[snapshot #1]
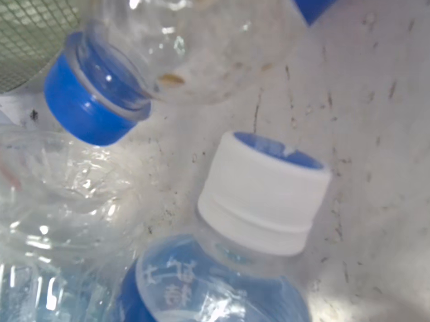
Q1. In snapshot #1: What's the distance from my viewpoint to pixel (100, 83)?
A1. 9 centimetres.

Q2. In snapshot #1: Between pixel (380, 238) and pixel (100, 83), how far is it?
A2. 10 centimetres.

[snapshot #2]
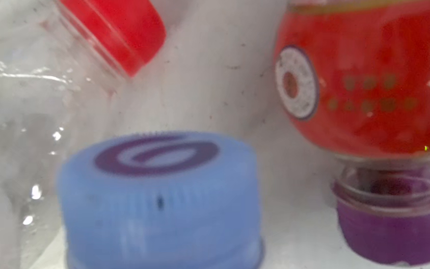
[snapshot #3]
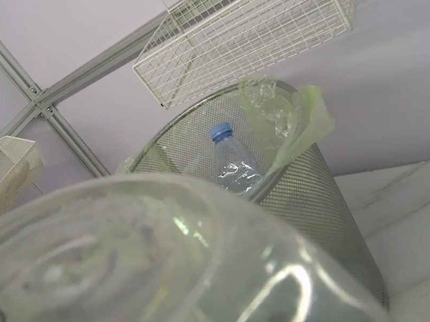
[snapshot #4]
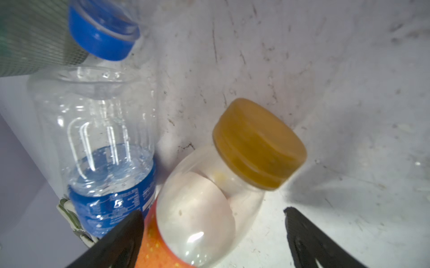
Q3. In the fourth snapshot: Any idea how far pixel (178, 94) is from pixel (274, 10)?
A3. 8 centimetres.

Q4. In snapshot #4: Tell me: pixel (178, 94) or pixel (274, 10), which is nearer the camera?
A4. Pixel (274, 10).

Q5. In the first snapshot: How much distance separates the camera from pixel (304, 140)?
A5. 11 centimetres.

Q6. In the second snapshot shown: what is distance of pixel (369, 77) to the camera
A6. 8 centimetres.

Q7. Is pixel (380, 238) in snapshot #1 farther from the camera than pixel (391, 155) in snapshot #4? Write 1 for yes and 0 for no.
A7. 1

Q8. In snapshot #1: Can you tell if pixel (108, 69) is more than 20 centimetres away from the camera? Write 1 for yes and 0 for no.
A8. 0

